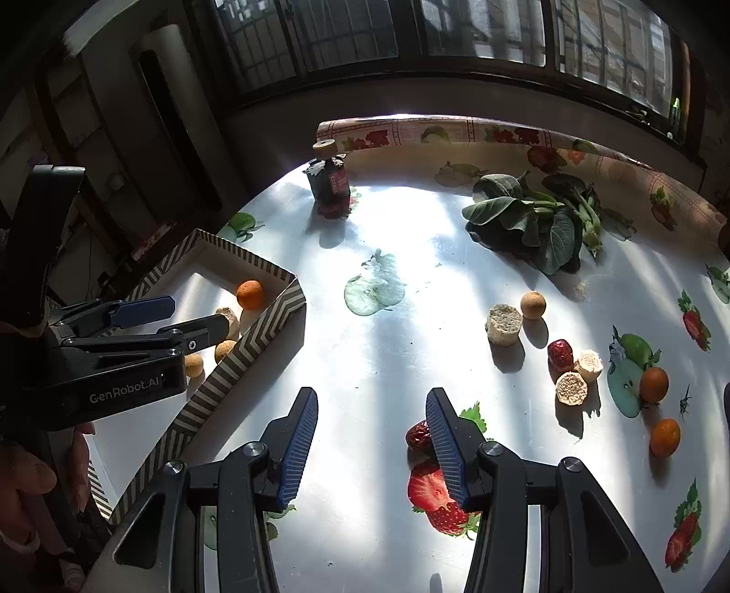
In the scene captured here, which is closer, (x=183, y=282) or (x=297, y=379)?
(x=297, y=379)

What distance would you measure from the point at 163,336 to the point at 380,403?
6.10 inches

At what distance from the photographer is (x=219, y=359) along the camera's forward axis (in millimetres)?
227

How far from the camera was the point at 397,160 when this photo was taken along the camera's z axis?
16.66 inches

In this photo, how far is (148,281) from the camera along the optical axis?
0.298m

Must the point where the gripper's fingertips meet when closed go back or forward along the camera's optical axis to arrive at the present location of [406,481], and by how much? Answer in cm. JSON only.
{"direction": "forward", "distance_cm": 4.0}

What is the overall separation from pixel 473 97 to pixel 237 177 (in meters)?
1.593

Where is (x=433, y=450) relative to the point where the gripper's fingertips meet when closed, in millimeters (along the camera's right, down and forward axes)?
(45, 51, 49)

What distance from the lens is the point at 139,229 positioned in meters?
1.315

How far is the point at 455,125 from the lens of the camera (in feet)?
1.119

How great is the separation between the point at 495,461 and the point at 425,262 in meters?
0.239

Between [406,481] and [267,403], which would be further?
[267,403]

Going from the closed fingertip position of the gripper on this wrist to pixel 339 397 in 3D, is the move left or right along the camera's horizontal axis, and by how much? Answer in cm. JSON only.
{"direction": "left", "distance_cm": 2.3}

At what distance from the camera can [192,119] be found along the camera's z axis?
3.666 feet

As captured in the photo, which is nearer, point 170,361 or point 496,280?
point 170,361

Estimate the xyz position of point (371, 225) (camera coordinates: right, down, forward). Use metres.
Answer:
(0.005, -0.124, 0.336)

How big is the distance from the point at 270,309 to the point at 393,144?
13.94 inches

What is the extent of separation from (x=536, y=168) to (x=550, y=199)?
0.141 meters

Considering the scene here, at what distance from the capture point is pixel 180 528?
43 mm

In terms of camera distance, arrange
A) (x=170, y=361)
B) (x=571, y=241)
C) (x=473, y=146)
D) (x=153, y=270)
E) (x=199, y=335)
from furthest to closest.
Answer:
(x=473, y=146)
(x=153, y=270)
(x=571, y=241)
(x=199, y=335)
(x=170, y=361)

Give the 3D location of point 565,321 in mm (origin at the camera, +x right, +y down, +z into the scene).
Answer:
(181, -2, 212)

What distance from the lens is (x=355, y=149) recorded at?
1.418 ft

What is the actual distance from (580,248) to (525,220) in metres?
0.085

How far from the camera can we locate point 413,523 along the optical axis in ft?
0.495

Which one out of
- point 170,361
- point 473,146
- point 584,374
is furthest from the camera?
point 473,146

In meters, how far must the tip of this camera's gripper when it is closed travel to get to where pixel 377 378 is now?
0.090

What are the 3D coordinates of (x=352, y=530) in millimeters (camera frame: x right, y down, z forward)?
(-10, 140, 154)
